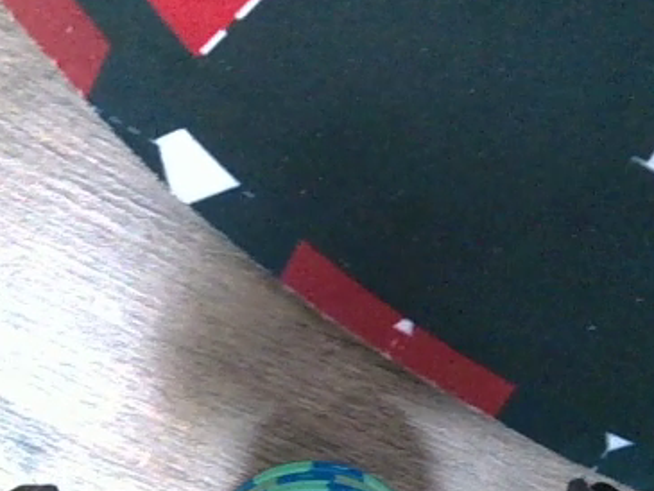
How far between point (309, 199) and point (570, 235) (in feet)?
0.140

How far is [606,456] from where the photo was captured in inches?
4.75

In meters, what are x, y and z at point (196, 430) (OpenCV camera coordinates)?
(-0.024, 0.034, 0.124)

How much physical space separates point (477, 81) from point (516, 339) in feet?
0.140

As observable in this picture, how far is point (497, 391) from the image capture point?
119mm

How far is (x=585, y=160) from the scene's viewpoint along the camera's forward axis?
112 millimetres

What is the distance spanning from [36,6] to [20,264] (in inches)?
1.69

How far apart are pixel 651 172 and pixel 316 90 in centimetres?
5.5

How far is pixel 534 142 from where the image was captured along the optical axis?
0.367 ft

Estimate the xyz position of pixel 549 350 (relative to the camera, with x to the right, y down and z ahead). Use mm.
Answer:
(37, 18, 118)

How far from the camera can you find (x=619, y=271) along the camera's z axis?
0.378 ft

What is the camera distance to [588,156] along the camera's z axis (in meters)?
0.112

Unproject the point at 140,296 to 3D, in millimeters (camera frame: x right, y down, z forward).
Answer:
(-32, 9, 120)

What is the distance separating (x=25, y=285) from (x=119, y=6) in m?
0.050

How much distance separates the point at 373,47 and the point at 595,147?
38mm

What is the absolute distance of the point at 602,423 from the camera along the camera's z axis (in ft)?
0.393

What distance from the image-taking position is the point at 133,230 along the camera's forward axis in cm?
11.8

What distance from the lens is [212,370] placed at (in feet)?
0.401
